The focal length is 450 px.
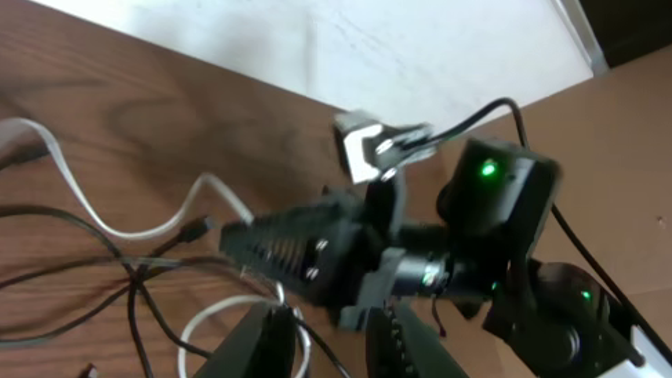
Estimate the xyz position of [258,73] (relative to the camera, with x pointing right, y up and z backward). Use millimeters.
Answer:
(-105, 157, -602)

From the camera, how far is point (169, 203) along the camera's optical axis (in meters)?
0.446

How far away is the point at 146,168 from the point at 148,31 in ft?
0.505

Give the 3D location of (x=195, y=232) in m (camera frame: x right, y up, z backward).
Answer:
(-0.143, -0.044, -0.457)

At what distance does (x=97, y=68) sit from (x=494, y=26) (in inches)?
19.99

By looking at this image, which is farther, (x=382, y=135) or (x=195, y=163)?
(x=195, y=163)

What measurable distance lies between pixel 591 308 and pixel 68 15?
19.75 inches

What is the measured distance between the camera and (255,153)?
568mm

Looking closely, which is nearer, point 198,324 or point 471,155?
point 471,155

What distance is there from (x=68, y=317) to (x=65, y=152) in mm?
138

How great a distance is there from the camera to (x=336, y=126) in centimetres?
29.7

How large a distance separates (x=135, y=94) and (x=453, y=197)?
1.097 ft

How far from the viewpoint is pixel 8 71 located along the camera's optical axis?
36.2cm

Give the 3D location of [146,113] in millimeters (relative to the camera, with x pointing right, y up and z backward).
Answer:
(-195, 78, -457)

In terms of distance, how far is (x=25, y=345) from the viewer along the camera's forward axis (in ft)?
1.042

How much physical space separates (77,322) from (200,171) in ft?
0.640

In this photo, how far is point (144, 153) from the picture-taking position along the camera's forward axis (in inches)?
17.34

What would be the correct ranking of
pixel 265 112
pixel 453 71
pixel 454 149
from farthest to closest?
1. pixel 454 149
2. pixel 453 71
3. pixel 265 112

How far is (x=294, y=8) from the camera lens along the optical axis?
1.603ft

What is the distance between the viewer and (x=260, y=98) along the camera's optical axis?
0.609 m

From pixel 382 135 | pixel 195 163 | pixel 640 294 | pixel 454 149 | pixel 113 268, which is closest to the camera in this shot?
pixel 382 135

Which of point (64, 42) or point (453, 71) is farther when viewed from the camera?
point (453, 71)

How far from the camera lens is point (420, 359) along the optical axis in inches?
2.69
